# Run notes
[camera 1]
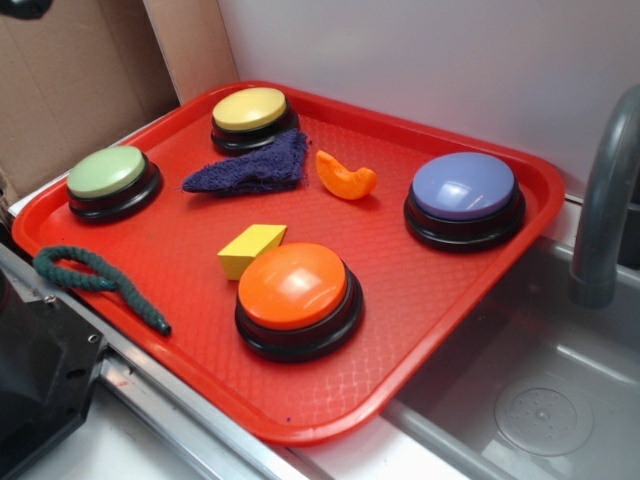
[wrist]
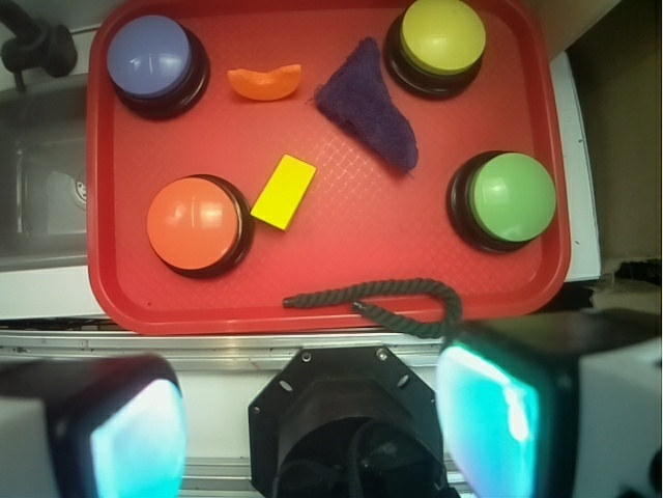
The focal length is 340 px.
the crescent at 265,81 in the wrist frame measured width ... 2.3 cm
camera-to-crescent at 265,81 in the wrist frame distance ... 27.9 cm
